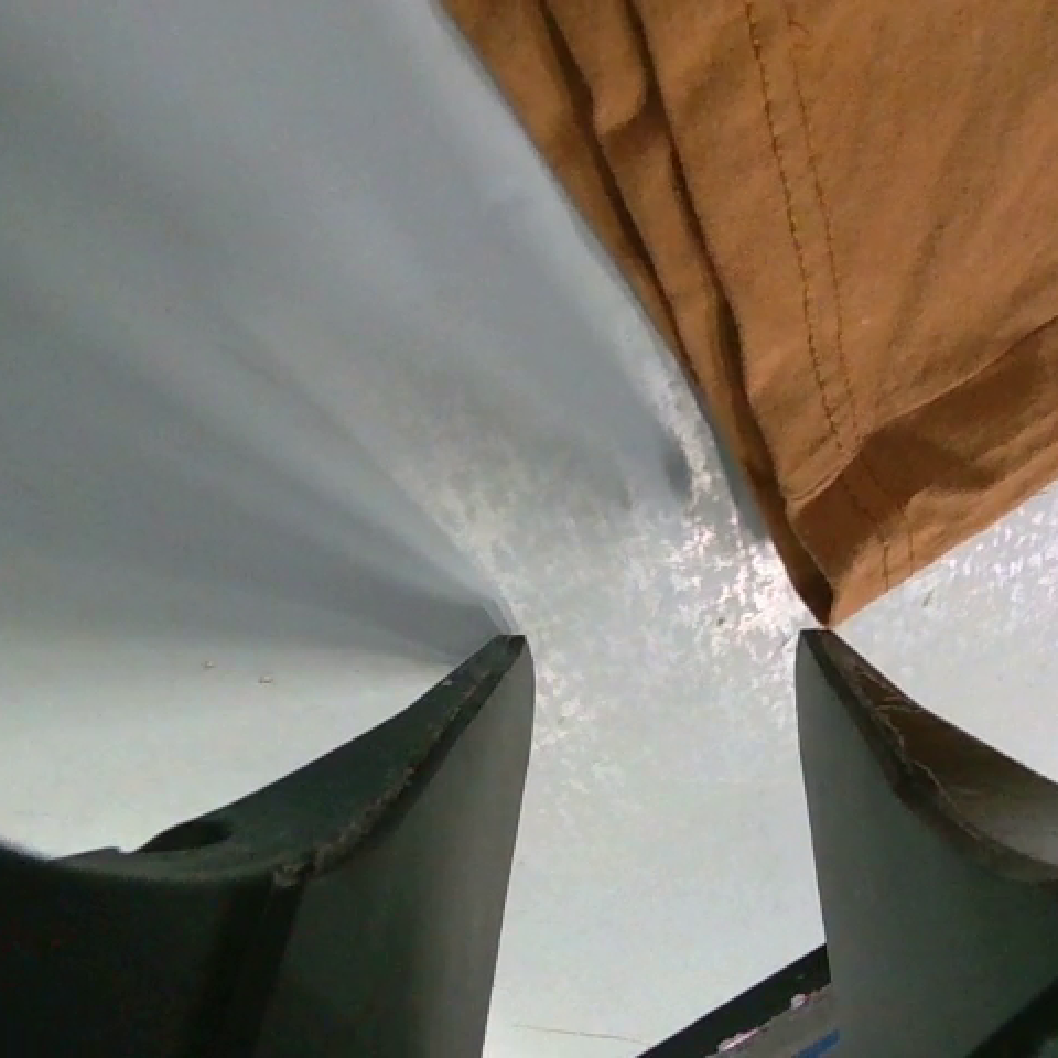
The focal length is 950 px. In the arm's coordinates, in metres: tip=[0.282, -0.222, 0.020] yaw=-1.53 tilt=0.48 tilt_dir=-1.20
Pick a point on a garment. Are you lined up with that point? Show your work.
Garment: at (948, 208)
Where the gripper would land: (625, 605)
Error right in the image ≈ 0.048 m
Error up in the image ≈ 0.061 m
Image right, in the arm's axes = (cos(yaw), sin(yaw)) = (cos(-1.53), sin(-1.53)) = (0.041, -0.999)
Image up, in the arm's axes = (-sin(yaw), cos(yaw)) = (0.999, 0.041)
Move = error right × image right + error up × image up = 0.048 × (0.041, -0.999) + 0.061 × (0.999, 0.041) = (0.063, -0.045) m
Target = tip + move = (0.282, -0.222) + (0.063, -0.045) = (0.345, -0.267) m
Distance to move = √(0.063² + (-0.045)²) = 0.077 m
Lined up (within 0.02 m)? 0.077 ≥ 0.02, so no
